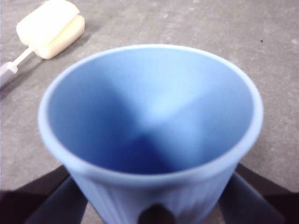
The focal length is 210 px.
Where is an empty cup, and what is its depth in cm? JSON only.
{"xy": [149, 126], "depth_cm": 12.4}
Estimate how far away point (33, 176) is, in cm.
18.0
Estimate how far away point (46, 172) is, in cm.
18.1
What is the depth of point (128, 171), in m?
0.135
